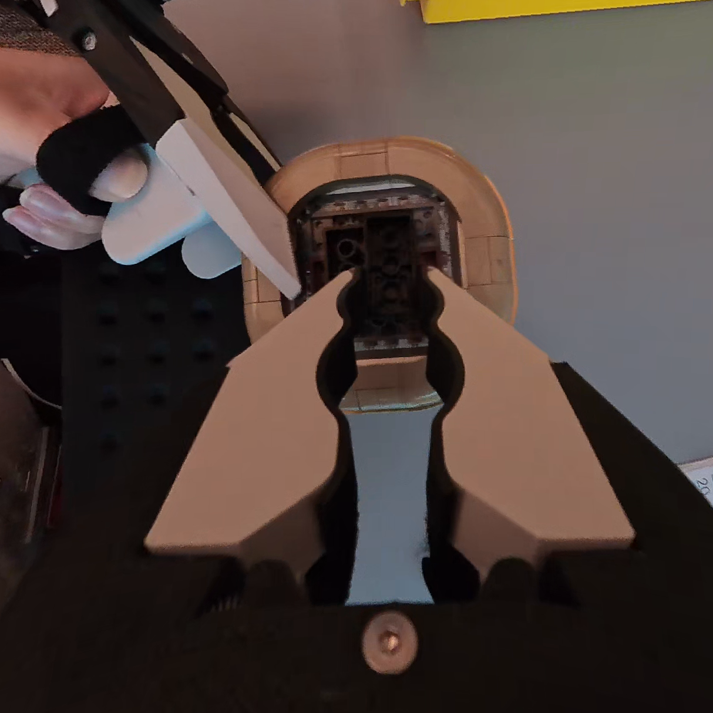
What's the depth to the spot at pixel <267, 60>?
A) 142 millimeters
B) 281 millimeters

B) 281 millimeters

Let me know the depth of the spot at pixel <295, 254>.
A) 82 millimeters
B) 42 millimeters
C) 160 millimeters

C) 160 millimeters

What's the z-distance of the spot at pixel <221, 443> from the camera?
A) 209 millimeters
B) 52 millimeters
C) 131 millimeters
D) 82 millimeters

D) 82 millimeters

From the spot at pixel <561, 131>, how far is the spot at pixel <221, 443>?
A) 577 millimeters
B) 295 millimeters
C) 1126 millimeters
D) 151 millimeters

B) 295 millimeters

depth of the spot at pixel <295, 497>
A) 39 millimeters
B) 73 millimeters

B) 73 millimeters

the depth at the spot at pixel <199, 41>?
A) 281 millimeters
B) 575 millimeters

A) 281 millimeters

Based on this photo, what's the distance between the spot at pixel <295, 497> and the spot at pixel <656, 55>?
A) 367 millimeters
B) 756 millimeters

A) 367 millimeters

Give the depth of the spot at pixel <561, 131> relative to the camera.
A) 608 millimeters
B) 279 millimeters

B) 279 millimeters

